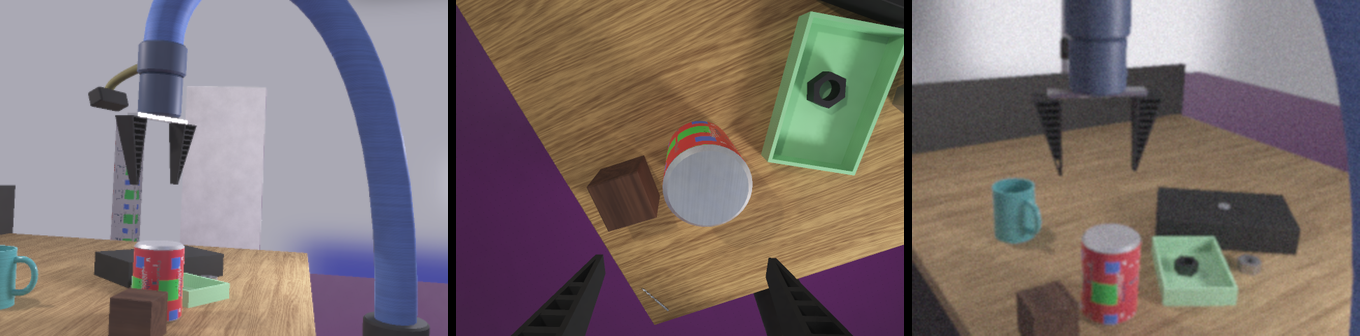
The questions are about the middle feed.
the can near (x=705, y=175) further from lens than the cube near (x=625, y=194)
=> no
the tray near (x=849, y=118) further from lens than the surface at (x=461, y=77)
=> no
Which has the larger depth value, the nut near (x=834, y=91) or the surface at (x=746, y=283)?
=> the surface at (x=746, y=283)
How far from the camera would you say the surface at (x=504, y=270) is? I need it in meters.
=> That's 1.300 m.
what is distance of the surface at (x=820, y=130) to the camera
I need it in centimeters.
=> Depth: 31.4 cm.
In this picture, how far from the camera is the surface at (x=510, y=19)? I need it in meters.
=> Around 0.278 m.
